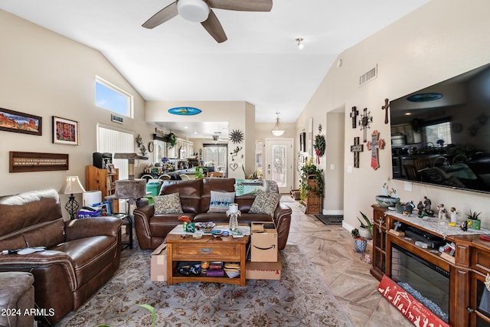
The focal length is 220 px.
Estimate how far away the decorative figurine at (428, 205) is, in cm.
217.8
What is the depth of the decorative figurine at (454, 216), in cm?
191.7
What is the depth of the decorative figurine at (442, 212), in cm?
202.5
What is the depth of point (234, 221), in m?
2.635
